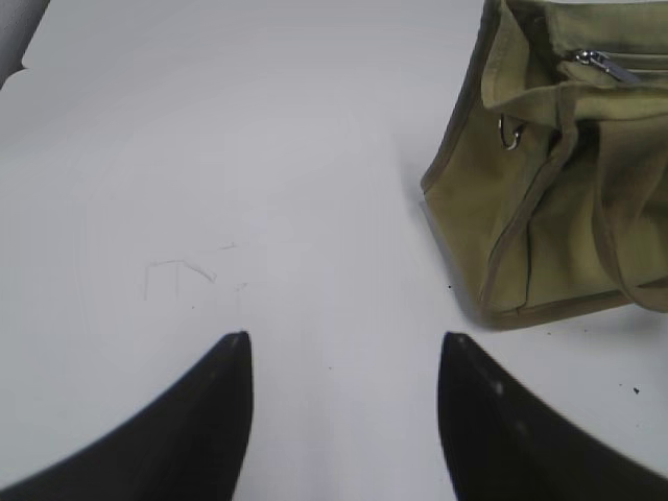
How far back from the lens is the spot at (x=277, y=419)?
~33.2 centimeters
Looking at this photo, what's the depth of the spot at (x=301, y=17)?
~70.9 centimeters
What's the length of the vector from the spot at (x=277, y=419) to the spot at (x=62, y=194)?
~30.2 centimeters
